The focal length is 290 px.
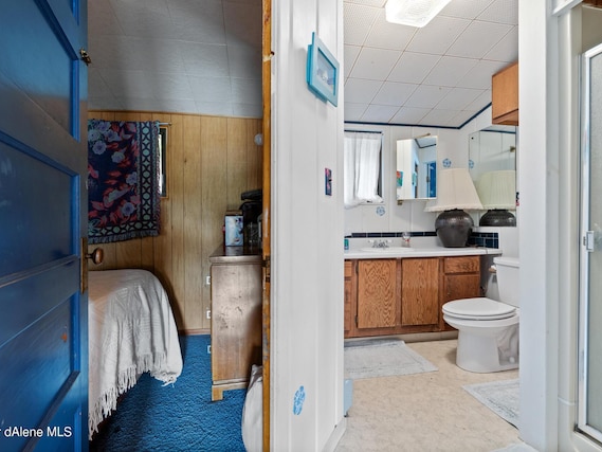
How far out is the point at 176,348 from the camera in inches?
78.9

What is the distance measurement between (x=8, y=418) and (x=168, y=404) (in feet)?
4.47

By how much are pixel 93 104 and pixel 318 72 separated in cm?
243

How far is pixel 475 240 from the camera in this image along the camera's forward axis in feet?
9.52

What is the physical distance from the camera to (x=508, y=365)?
212 cm

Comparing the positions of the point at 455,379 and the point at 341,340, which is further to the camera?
the point at 455,379

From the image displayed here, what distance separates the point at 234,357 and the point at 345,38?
227cm

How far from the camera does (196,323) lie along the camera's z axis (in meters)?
2.81

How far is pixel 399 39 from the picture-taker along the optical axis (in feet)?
6.78

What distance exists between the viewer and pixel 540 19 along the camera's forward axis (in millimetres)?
1299

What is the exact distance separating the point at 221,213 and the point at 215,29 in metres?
1.58

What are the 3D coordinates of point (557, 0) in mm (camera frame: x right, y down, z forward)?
(1120, -985, 1248)

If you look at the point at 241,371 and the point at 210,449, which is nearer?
the point at 210,449

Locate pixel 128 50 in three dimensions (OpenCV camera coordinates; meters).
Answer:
(-1.16, -1.18, 1.95)

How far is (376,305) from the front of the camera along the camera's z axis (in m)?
2.50

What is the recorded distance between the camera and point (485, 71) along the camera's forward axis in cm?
235

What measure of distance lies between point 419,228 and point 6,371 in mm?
3069

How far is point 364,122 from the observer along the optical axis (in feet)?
9.50

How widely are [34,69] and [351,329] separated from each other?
244 centimetres

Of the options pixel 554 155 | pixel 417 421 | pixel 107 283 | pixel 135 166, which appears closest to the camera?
pixel 554 155

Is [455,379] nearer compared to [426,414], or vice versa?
[426,414]

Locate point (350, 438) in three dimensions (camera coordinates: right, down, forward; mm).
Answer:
(248, 1060, 1432)

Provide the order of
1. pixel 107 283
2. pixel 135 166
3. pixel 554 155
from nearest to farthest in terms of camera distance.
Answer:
pixel 554 155, pixel 107 283, pixel 135 166
